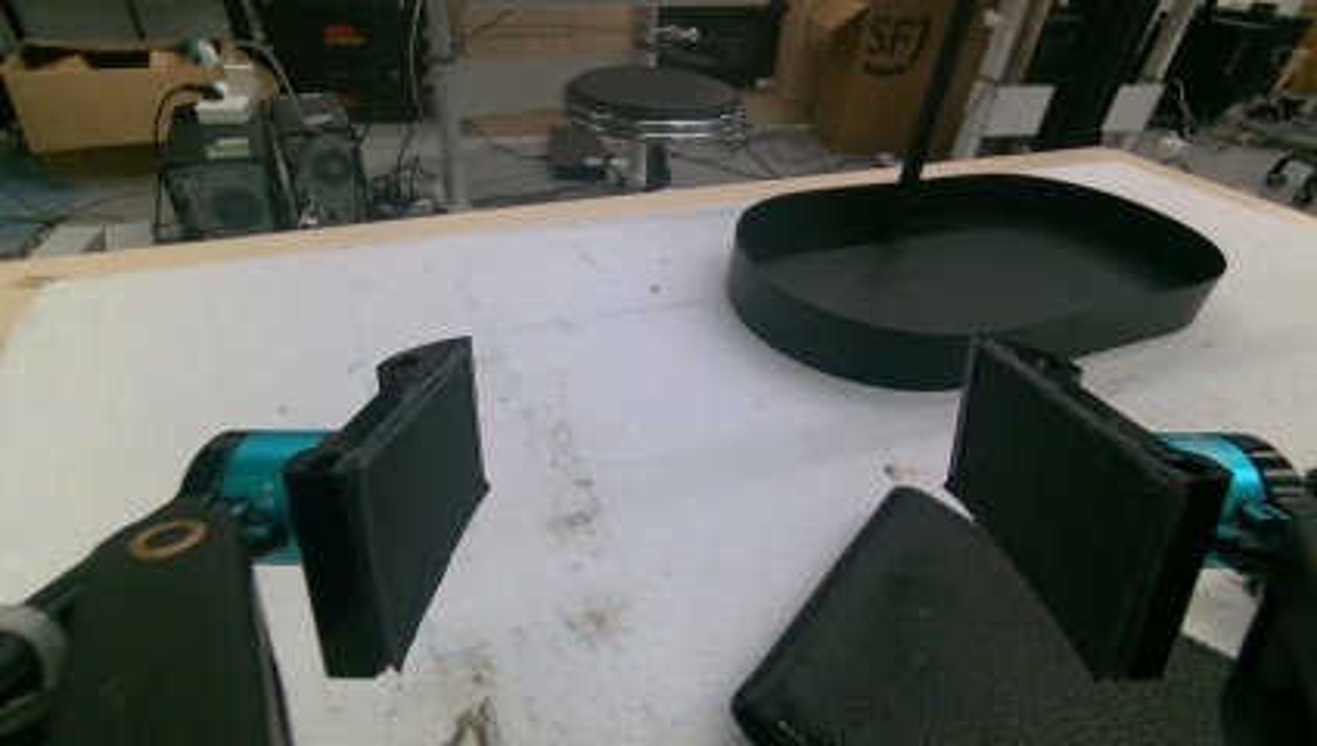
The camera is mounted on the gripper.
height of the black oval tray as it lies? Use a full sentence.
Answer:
The black oval tray rises 3.1 cm from the tabletop.
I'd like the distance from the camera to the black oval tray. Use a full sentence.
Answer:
The distance from the camera to the black oval tray comes out to 37.6 cm.
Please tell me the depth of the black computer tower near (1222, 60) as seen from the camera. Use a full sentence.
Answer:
The range from the camera to the black computer tower near (1222, 60) is 328.6 cm.
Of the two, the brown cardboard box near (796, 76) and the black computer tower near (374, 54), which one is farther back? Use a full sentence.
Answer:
Of the brown cardboard box near (796, 76) and the black computer tower near (374, 54), the one farther from the camera is the brown cardboard box.
